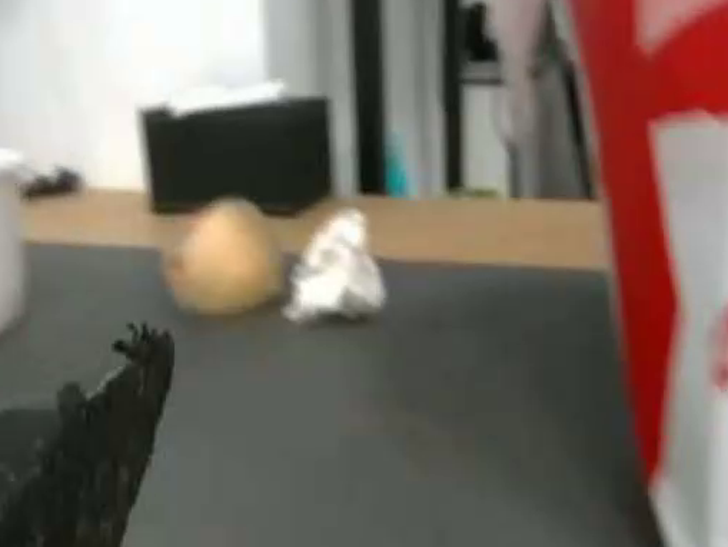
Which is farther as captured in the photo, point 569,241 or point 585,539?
point 569,241

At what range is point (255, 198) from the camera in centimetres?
85.3

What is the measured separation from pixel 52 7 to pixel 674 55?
1043 millimetres

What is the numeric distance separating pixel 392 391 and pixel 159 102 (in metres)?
0.74

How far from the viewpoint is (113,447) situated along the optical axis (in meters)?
0.10

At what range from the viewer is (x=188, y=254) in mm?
548

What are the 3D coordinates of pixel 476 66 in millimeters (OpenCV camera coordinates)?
(332, -448, 2048)

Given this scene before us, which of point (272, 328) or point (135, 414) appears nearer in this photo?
point (135, 414)

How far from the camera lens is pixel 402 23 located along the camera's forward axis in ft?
4.52

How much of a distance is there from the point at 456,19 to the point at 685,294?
145.1 centimetres

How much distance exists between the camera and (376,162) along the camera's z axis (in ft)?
3.73

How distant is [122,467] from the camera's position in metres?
0.11

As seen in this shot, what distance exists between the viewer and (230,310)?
547mm

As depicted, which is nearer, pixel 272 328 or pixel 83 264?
pixel 272 328

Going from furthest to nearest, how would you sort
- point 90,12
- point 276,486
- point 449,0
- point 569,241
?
1. point 449,0
2. point 90,12
3. point 569,241
4. point 276,486

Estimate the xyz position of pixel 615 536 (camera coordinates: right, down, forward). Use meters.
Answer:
(0.104, 0.081, 0.275)

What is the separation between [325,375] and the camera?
43.4cm

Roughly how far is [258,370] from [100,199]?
65.5cm

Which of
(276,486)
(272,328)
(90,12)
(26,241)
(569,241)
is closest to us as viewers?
(276,486)

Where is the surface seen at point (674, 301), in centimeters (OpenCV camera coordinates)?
(10.8, 0.7, 23.5)

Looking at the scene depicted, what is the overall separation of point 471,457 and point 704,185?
0.16m

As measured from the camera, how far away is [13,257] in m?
0.56

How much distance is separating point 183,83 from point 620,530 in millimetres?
875
